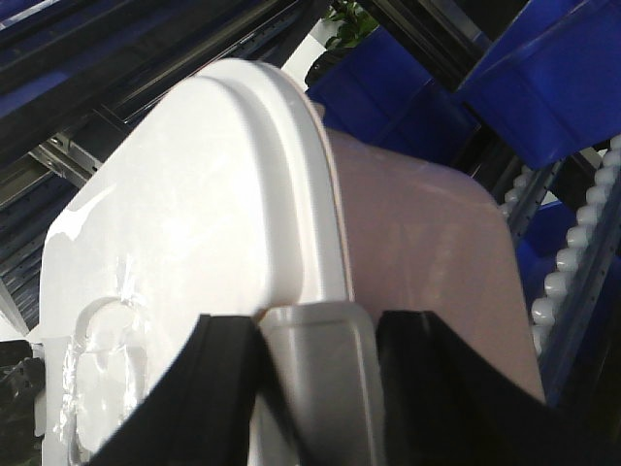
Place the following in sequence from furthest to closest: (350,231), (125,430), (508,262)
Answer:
1. (508,262)
2. (350,231)
3. (125,430)

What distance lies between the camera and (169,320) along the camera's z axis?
5.72 inches

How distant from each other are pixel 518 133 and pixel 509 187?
86mm

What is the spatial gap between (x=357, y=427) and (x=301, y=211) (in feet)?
0.17

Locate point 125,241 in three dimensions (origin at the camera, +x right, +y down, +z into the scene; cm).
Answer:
(-6.5, 0.8, 17.1)

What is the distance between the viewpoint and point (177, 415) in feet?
0.23

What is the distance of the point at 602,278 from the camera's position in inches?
20.01

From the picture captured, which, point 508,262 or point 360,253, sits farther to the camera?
point 508,262

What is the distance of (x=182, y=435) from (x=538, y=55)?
687mm

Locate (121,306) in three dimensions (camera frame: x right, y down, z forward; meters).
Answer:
(-0.065, 0.031, 0.168)

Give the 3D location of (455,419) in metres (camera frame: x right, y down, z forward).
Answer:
(0.023, 0.031, 0.075)

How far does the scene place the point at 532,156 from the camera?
0.75 meters

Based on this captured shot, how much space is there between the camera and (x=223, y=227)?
5.06 inches

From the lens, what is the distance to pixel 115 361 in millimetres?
163

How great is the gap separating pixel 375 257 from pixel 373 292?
1.1cm

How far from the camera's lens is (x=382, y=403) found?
9.7 cm

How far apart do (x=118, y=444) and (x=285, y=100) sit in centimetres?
9.3

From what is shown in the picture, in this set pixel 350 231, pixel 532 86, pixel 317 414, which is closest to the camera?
pixel 317 414

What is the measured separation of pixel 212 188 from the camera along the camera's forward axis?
135mm

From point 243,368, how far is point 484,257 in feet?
0.45

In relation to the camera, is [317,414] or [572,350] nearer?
[317,414]

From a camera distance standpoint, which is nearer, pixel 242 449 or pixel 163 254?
pixel 242 449

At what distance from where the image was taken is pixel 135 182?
171 millimetres
